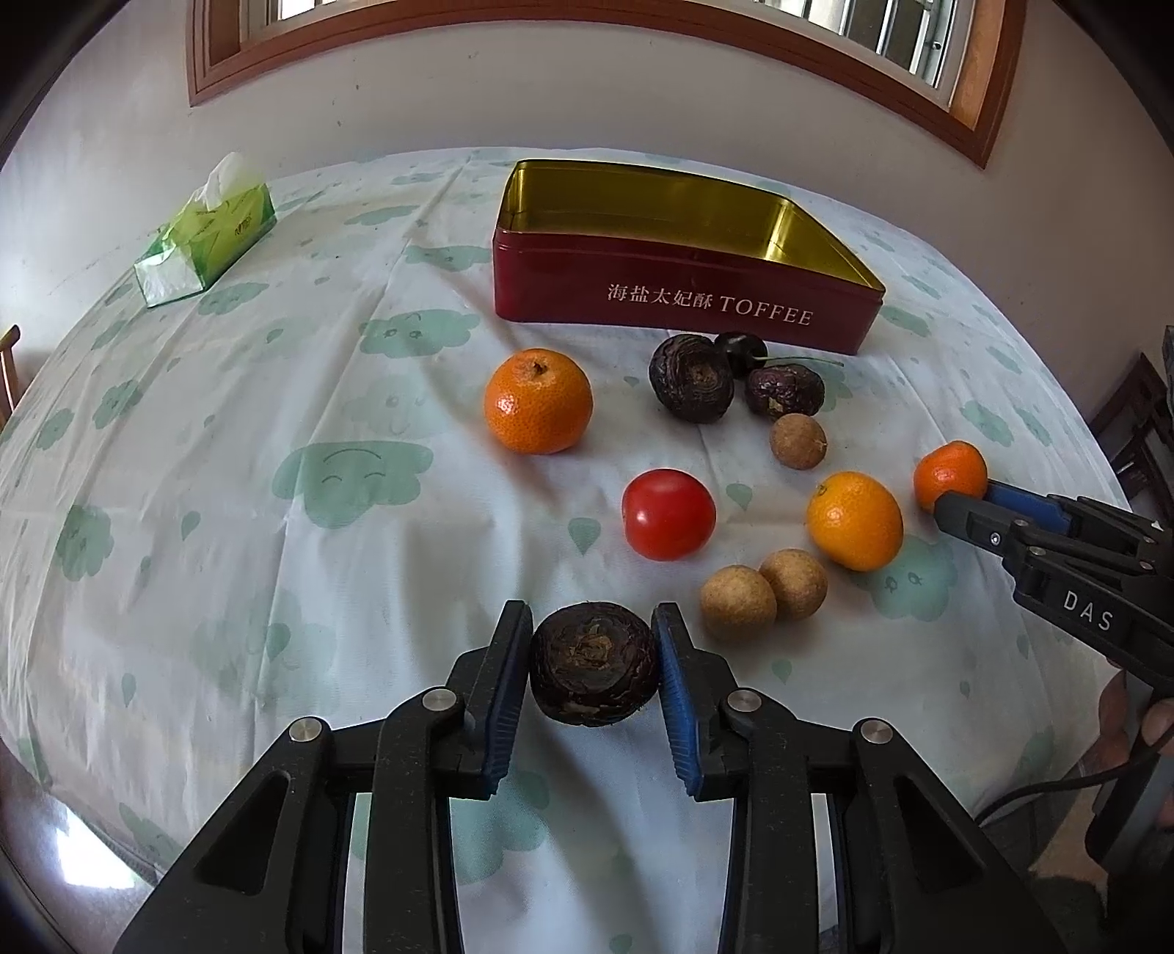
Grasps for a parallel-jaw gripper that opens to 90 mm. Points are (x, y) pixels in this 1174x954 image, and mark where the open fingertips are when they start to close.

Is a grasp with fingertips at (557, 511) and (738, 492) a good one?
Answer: Yes

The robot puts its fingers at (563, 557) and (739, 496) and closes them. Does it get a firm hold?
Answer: Yes

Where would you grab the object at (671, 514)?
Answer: [[581, 526], [737, 531]]

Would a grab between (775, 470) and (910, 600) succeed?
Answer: Yes

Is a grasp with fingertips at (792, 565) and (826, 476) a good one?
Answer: No

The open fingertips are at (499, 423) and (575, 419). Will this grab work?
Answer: No

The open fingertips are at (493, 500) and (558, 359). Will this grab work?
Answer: Yes

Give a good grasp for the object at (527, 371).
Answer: [[458, 421], [616, 422]]

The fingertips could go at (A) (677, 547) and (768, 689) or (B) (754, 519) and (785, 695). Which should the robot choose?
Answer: B

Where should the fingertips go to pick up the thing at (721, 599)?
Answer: [[739, 553], [781, 651]]

